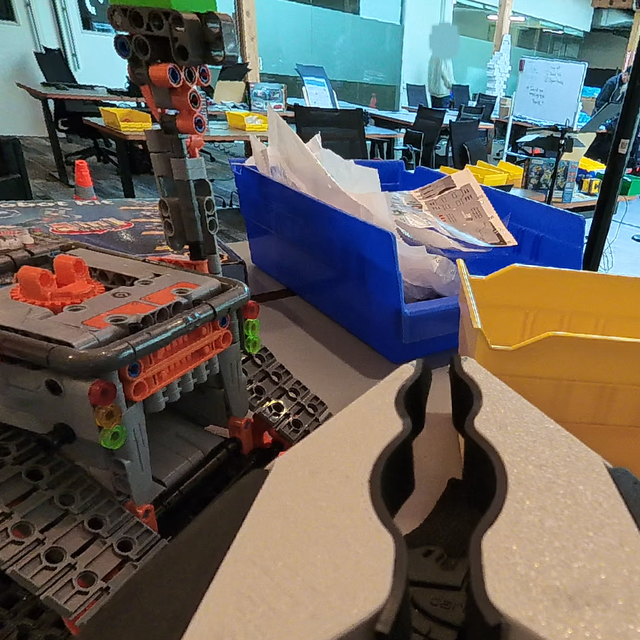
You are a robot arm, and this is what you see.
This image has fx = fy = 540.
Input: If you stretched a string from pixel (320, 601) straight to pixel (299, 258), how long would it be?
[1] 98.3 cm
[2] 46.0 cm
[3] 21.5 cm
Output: [2]
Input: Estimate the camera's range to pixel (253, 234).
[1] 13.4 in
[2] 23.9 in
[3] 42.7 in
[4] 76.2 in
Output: [2]
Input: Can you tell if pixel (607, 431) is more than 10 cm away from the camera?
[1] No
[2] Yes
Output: [2]
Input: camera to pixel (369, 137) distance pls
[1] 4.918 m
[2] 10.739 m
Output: [1]
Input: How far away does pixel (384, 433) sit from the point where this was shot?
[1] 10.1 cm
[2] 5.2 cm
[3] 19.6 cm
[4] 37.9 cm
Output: [1]
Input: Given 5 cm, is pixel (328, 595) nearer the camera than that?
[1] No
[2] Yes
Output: [1]
